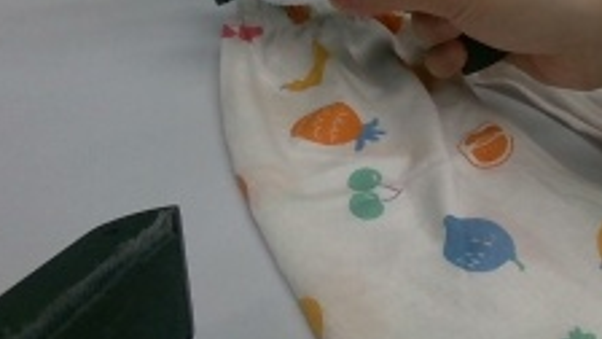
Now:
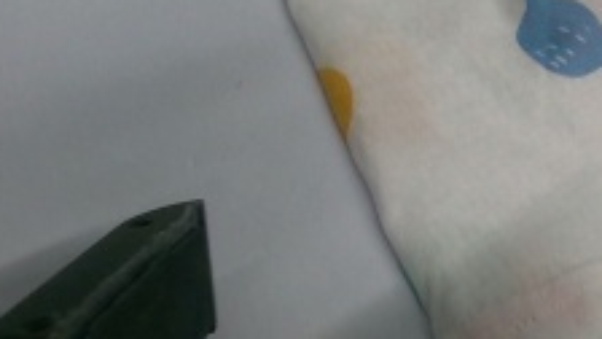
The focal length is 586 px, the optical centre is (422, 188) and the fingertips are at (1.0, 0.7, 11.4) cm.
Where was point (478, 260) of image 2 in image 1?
out of view
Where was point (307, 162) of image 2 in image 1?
out of view
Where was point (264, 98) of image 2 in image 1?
[262, 326]
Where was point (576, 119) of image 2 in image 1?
[497, 301]
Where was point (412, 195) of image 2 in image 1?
out of view
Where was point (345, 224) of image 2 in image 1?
out of view
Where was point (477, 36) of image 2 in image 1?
[412, 257]
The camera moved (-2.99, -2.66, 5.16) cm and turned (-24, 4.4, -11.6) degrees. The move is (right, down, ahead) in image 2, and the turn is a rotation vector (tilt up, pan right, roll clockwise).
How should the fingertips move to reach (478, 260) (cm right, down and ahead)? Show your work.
Same point in image 1: out of view, so can't triangulate
Estimated depth ≈ 12.6 cm
Right of the camera = (x - centre x) * depth / focal length = (478 - 422) * 12.6 / 586 = 1.2 cm
Down from the camera = (y - centre y) * depth / focal length = (260 - 188) * 12.6 / 586 = 1.5 cm
From the fingertips = (right, down, depth) - fingertips = (1.2, 1.5, 12.6) - (1.0, 0.7, 11.4) = (0.2, 0.8, 1.2) cm
Between the fingers? maybe
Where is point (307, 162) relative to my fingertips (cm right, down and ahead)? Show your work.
Same point in image 1: out of view, so can't triangulate
Estimated depth ≈ 12.6 cm
Right of the camera = (x - centre x) * depth / focal length = (307 - 422) * 12.6 / 586 = -2.5 cm
Down from the camera = (y - centre y) * depth / focal length = (162 - 188) * 12.6 / 586 = -0.6 cm
From the fingertips = (right, down, depth) - fingertips = (-2.5, -0.6, 12.6) - (1.0, 0.7, 11.4) = (-3.5, -1.3, 1.2) cm
Between the fingers? no
